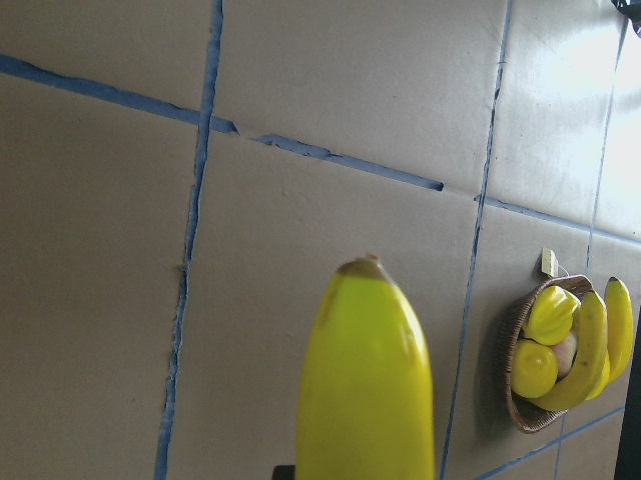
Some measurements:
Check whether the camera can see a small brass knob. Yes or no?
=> No
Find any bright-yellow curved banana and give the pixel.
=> (366, 391)
